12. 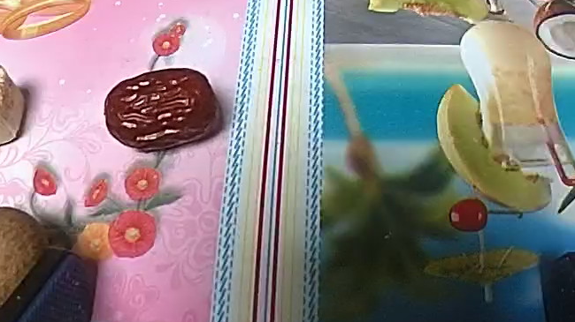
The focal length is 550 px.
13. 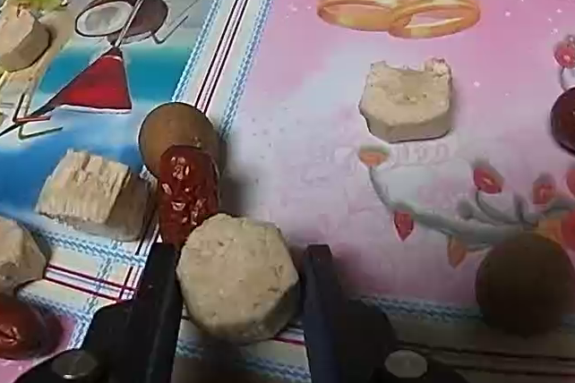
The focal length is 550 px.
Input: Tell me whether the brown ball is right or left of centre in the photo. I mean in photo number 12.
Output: Left.
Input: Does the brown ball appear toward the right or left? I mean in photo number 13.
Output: Right.
